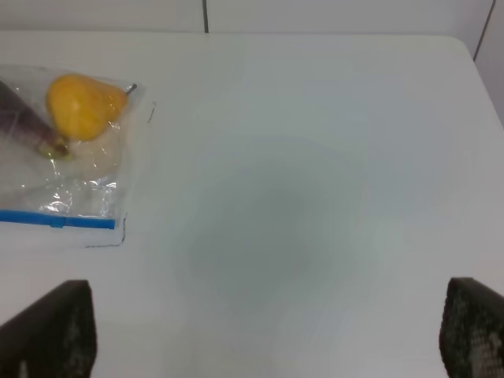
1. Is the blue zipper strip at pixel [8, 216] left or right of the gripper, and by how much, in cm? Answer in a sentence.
The side-to-side move that centers the gripper on the blue zipper strip at pixel [8, 216] is 22.5 centimeters left.
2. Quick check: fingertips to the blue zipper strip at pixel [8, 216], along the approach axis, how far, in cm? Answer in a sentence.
Along where the gripper points, the separation between its tips and the blue zipper strip at pixel [8, 216] is 32.0 centimeters.
